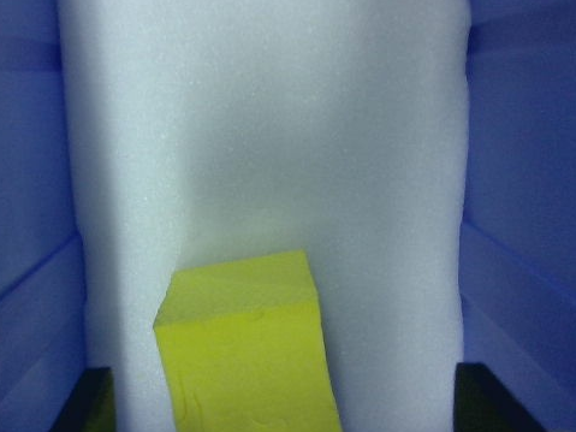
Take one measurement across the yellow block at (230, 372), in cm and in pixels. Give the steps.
True size ≈ 5.4 cm
Endpoints: (168, 384), (325, 355)
Size in the image = √((325 - 168)² + (384 - 355)²) = 160 px
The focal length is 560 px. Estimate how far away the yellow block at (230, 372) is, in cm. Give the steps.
Depth = focal length · true size / size in the image = 560 · 5.4 / 160 = 18.9 cm
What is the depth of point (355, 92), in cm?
22.5
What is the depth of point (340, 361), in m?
0.243
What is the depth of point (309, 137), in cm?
22.9
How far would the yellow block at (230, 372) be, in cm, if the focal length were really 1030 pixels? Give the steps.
Depth = focal length · true size / size in the image = 1030 · 5.4 / 160 = 34.8 cm
